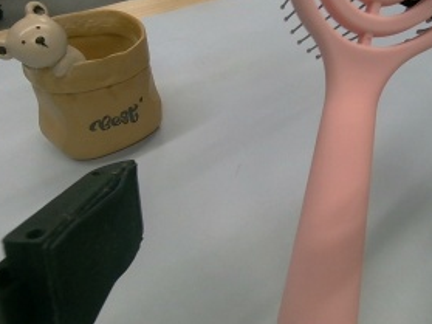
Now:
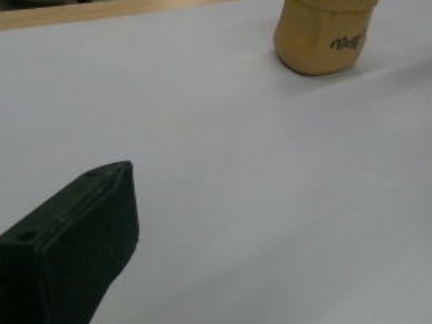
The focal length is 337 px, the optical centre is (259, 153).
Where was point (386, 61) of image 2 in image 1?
[205, 114]
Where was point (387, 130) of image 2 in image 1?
[159, 241]
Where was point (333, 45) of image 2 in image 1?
[94, 127]
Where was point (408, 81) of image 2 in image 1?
[222, 144]
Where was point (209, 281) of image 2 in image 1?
out of view
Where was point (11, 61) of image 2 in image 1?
out of view
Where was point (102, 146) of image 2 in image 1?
out of view
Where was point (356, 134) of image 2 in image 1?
hidden
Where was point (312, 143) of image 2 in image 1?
hidden
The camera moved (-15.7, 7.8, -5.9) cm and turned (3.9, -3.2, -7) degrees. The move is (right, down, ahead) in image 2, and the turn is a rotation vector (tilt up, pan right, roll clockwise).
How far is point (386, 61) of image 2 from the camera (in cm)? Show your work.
In image 1: (205, 114)
Lens distortion: small
With the camera's turn undone = (205, 114) rotated by (-3.9, 3.2, 7) degrees = (228, 132)
Parallax in x = 228 - 386 = -158 px
Pixels from centre = 228 - 259 = -31 px
Depth = (focal length * move right - pixels from centre * move ahead) / parallax = (337 * (-15.7) - (-31) * (-5.9)) / (-158) = (-5290.9 - 182.9) / (-158) = -5473.8 / (-158) = 34.6 cm
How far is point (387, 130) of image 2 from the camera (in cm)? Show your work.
In image 1: (159, 241)
Lens distortion: small
With the camera's turn undone = (159, 241) rotated by (-3.9, 3.2, 7) degrees = (166, 252)
Parallax in x = 166 - 387 = -221 px
Pixels from centre = 166 - 259 = -93 px
Depth = (focal length * move right - pixels from centre * move ahead) / parallax = (337 * (-15.7) - (-93) * (-5.9)) / (-221) = (-5290.9 - 548.7) / (-221) = -5839.6 / (-221) = 26.4 cm
